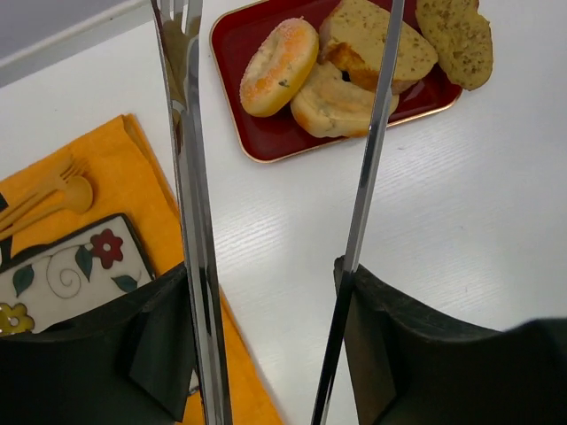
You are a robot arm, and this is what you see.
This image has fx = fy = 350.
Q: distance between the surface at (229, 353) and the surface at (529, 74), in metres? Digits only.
0.437
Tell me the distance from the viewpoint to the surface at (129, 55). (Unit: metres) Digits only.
0.385
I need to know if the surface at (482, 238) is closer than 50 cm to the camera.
yes
